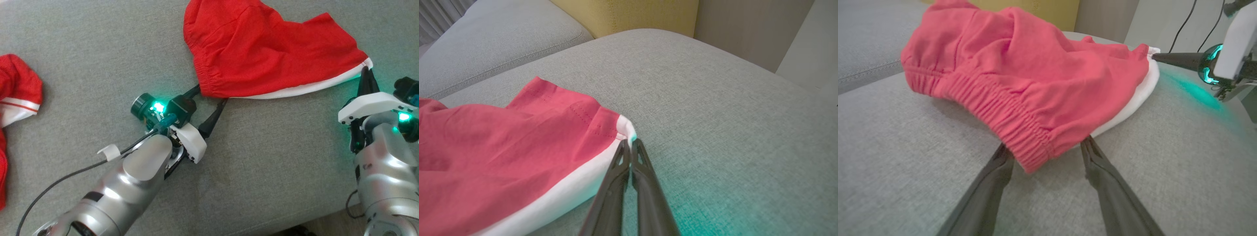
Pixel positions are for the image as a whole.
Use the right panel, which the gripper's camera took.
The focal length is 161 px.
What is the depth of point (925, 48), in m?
0.103
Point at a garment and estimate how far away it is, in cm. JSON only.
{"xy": [1021, 81], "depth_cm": 9.4}
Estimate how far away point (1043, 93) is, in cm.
9.0
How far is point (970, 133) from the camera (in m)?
0.123
